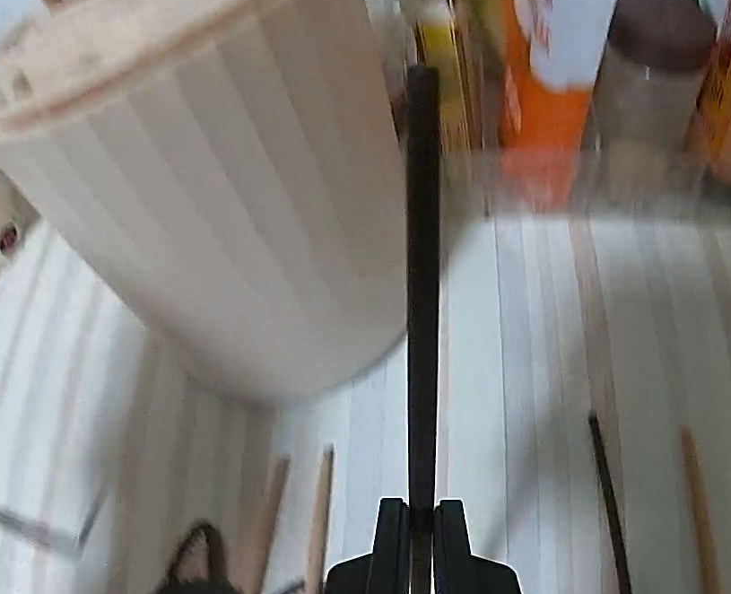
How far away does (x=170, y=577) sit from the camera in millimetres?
255

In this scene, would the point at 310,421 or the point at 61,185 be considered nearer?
the point at 61,185

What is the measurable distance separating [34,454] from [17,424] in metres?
0.032

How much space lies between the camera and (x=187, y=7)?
135 mm

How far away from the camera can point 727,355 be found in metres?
0.252

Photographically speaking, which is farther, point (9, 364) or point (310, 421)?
point (9, 364)

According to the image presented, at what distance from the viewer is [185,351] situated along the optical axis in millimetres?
255

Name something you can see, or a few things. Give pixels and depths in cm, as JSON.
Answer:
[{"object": "wooden chopstick", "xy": [702, 537], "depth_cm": 20.9}, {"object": "black chopstick", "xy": [614, 537], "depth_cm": 22.0}]

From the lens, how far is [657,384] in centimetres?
25.4

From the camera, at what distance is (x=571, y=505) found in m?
0.234

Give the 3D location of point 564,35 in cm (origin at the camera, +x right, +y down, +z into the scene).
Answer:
(8.1, -11.5, 20.8)

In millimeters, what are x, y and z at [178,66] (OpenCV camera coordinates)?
(-48, -59, 126)

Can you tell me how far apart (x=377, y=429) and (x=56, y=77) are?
215mm

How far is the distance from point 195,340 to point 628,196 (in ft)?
0.804

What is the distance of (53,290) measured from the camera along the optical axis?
380 mm

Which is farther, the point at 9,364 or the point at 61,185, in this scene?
the point at 9,364

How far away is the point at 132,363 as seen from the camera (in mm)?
328

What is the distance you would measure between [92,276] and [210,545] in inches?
8.69
